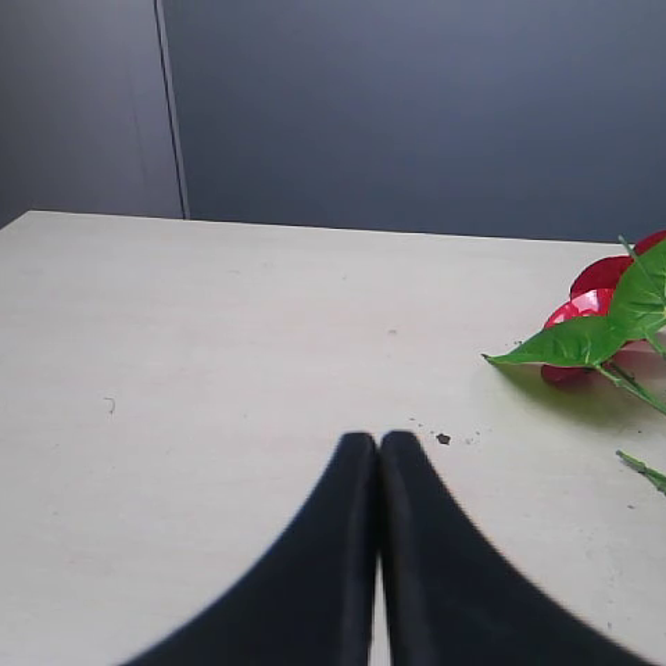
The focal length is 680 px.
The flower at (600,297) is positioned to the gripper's right.
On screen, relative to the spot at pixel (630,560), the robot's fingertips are higher.
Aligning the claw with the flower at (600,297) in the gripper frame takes 16 cm right and 9 cm down.
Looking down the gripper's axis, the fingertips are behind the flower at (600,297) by 35 cm.
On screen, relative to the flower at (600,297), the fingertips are lower.
